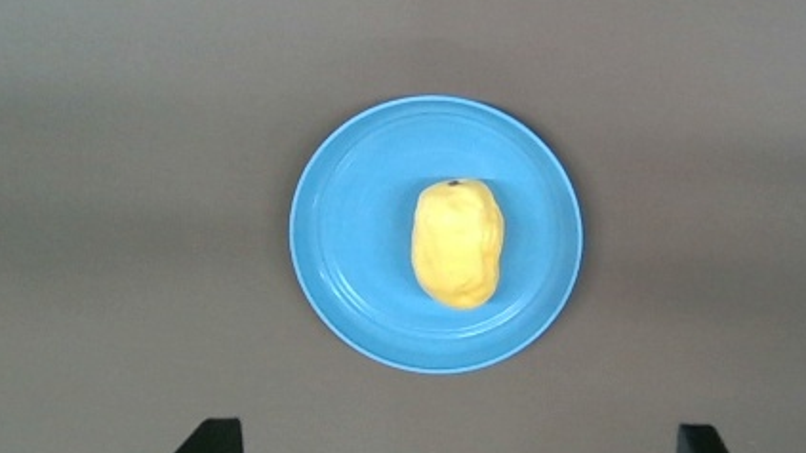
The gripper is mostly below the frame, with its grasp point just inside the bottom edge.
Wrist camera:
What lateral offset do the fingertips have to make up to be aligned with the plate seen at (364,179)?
left 3.5 in
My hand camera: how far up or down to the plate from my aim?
up 0.6 in
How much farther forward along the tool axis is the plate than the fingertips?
13.7 in
